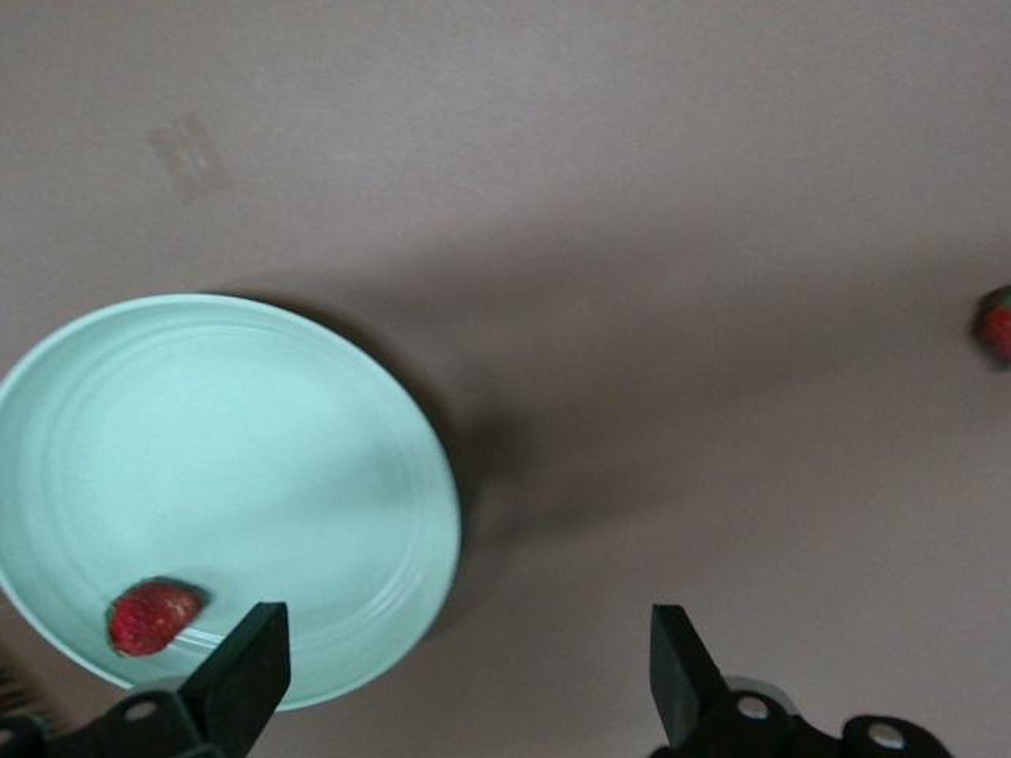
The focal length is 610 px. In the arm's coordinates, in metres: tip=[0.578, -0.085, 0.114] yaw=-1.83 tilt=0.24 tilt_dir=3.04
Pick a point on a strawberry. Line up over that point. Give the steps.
Strawberry: at (155, 608)
Spot straight below the gripper: (476, 434)
Offset right in the picture ≈ -0.143 m
Offset up in the picture ≈ -0.064 m
Picture right, in the arm's axes = (cos(yaw), sin(yaw)) = (cos(-1.83), sin(-1.83)) = (-0.256, -0.967)
Picture up, in the arm's axes = (-sin(yaw), cos(yaw)) = (0.967, -0.256)
Move = offset right * picture right + offset up * picture up = -0.143 * (-0.256, -0.967) + (-0.064) * (0.967, -0.256) = (-0.025, 0.155) m
Target = tip + move = (0.578, -0.085) + (-0.025, 0.155) = (0.553, 0.070) m
Distance to move = sqrt((-0.025)^2 + 0.155^2) = 0.157 m
Lined up before the move (within 0.02 m)? 0.157 >= 0.02, so no
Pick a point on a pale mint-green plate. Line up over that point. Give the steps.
Pale mint-green plate: at (209, 441)
Spot straight below the gripper: (476, 434)
Offset right in the picture ≈ -0.117 m
Offset up in the picture ≈ 0.004 m
Picture right, in the arm's axes = (cos(yaw), sin(yaw)) = (cos(-1.83), sin(-1.83)) = (-0.256, -0.967)
Picture up, in the arm's axes = (-sin(yaw), cos(yaw)) = (0.967, -0.256)
Move = offset right * picture right + offset up * picture up = -0.117 * (-0.256, -0.967) + 0.004 * (0.967, -0.256) = (0.034, 0.112) m
Target = tip + move = (0.578, -0.085) + (0.034, 0.112) = (0.612, 0.027) m
Distance to move = sqrt(0.034^2 + 0.112^2) = 0.117 m
Lined up before the move (within 0.02 m)? 0.117 >= 0.02, so no
